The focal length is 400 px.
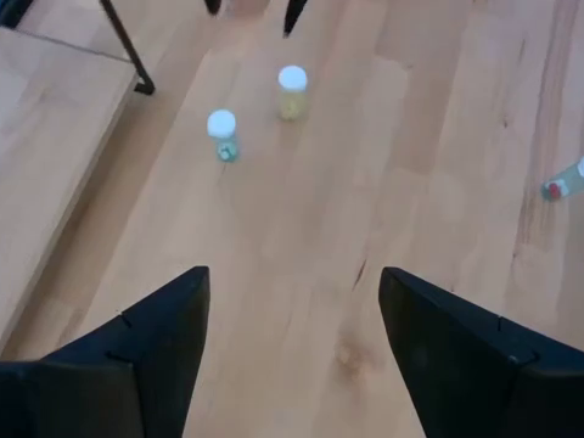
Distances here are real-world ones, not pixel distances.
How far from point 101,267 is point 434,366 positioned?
1.217 feet

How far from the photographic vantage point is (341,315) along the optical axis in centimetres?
37.8

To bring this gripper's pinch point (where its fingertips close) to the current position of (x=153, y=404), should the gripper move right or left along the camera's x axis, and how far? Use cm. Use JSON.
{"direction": "left", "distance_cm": 2.4}

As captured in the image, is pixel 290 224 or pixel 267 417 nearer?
pixel 267 417

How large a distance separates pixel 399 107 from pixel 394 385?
11.37 inches

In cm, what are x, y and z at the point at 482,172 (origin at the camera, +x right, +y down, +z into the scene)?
(19.9, -4.9, 43.1)

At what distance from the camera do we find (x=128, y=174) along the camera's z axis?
409 millimetres

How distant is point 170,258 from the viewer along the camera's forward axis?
0.39 meters

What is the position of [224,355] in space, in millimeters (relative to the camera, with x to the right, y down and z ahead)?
(-63, 127, 361)

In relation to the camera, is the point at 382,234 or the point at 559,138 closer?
the point at 382,234

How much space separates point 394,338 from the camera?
0.10 m

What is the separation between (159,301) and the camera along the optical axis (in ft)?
0.27

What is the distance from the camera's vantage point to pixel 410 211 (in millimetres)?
414

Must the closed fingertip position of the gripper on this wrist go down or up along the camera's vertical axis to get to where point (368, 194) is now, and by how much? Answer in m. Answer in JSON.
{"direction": "up", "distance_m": 0.046}

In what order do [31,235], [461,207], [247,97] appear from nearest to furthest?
[31,235] → [461,207] → [247,97]

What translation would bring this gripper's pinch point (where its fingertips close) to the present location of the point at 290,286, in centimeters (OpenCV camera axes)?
(-0.3, 4.6, 27.4)

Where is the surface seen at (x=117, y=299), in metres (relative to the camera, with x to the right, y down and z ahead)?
(-0.170, 0.079, 0.369)

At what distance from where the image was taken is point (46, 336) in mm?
354

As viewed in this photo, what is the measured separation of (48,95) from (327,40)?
0.32 meters

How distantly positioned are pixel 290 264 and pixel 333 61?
0.25m

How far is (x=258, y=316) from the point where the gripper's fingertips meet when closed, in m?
0.28

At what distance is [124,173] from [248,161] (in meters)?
0.13

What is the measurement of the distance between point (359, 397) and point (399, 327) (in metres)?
0.30

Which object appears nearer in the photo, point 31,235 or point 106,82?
point 31,235

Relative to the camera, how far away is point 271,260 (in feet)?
1.28

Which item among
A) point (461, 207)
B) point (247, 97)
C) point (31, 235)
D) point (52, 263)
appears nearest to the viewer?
point (31, 235)

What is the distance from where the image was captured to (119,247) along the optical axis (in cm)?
38.5
